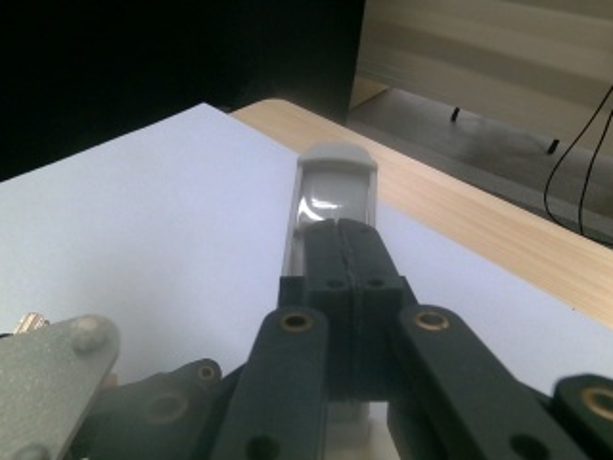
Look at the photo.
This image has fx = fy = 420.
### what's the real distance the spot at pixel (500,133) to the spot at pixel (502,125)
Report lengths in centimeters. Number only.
7.0

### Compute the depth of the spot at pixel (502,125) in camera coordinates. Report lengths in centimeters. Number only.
180.9

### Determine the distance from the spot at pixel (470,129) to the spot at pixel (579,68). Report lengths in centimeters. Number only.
68.5

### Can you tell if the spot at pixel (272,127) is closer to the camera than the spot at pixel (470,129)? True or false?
true

